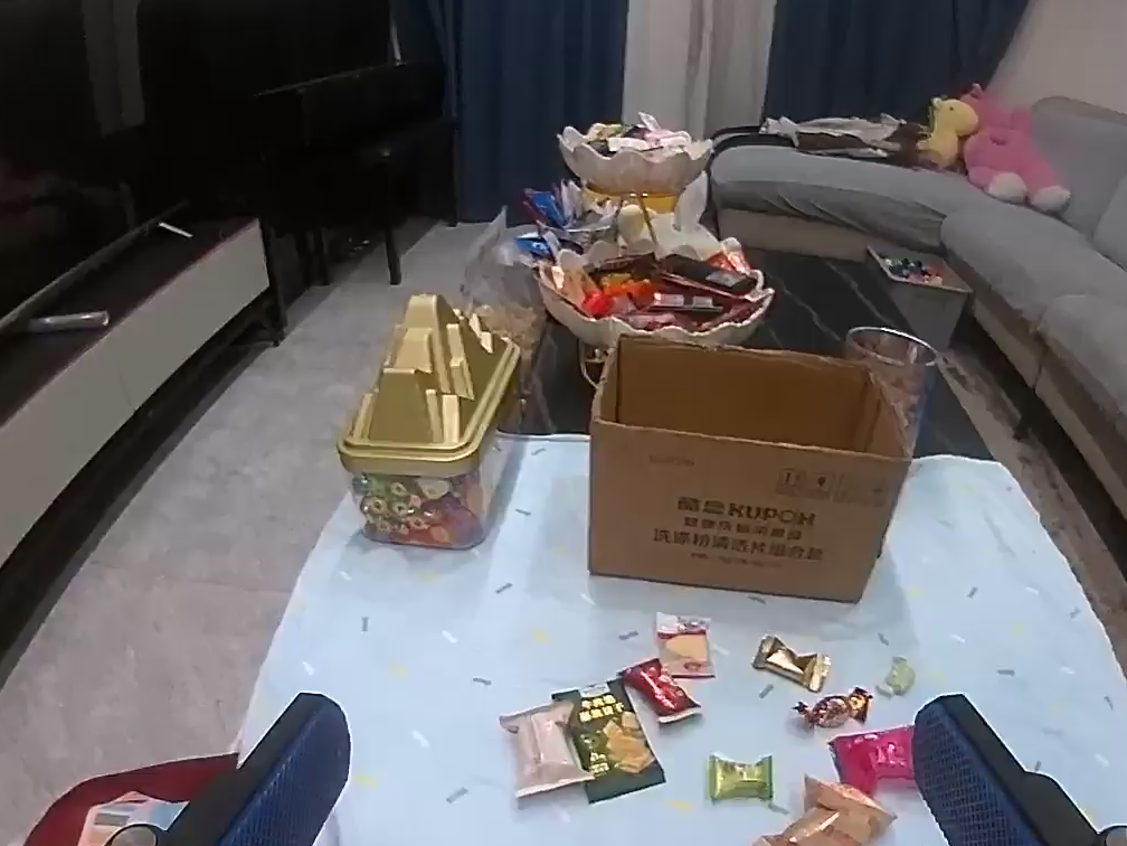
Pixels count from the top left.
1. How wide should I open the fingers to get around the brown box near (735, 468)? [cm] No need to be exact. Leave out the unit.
23
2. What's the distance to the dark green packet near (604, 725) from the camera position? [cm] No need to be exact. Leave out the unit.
45
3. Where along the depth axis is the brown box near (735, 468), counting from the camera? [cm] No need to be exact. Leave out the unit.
49
